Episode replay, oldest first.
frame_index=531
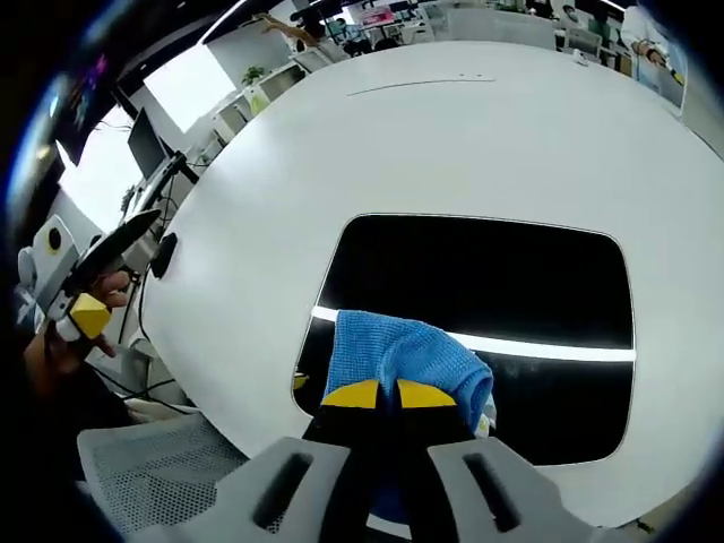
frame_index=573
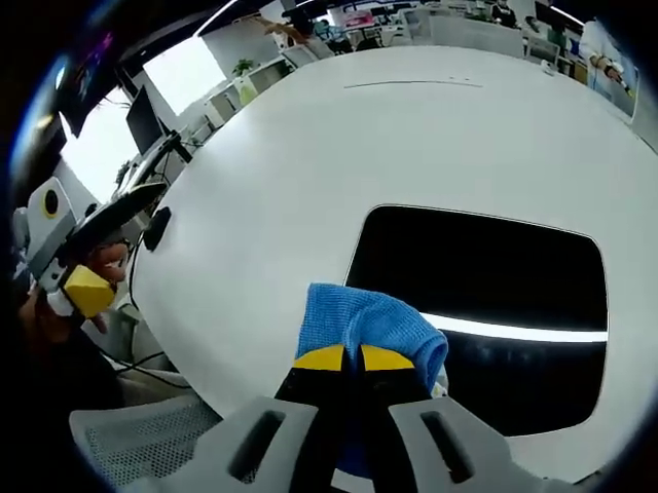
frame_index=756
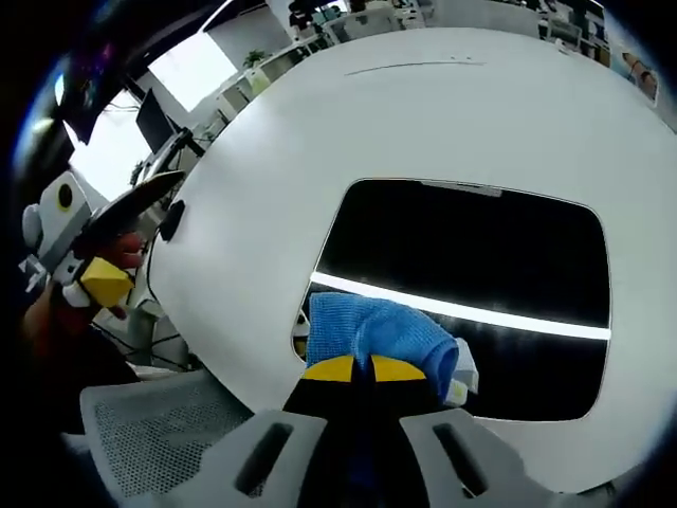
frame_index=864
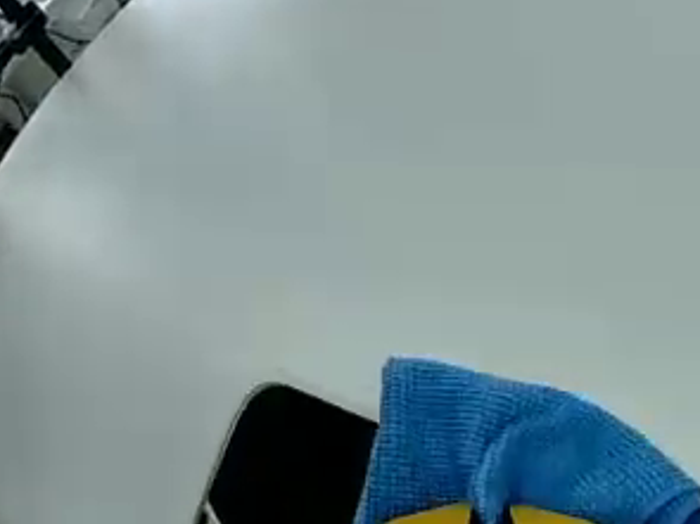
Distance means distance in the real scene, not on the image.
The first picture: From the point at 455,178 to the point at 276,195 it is 0.22 m.
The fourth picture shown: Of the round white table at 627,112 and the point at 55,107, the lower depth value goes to the round white table at 627,112.
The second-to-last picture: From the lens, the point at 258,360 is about 0.16 m away.
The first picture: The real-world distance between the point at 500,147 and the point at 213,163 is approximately 0.76 m.
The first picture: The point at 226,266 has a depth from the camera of 0.25 m.
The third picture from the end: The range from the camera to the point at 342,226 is 0.19 m.
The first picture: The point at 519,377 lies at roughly 0.11 m from the camera.
